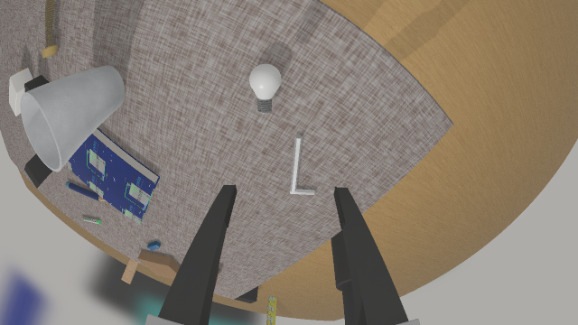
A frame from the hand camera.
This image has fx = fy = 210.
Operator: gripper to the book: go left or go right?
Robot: Left, I think.
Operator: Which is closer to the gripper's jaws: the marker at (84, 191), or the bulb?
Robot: The bulb is closer.
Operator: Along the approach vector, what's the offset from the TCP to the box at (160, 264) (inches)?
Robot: About 2.6 in.
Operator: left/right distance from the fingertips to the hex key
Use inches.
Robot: I'd say 0.4 in right.
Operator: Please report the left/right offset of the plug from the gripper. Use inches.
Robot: Should be 10.6 in left.
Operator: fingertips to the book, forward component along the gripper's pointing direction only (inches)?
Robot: I'd say 2.9 in.
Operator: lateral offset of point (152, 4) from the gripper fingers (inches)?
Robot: Estimate: 4.6 in left.
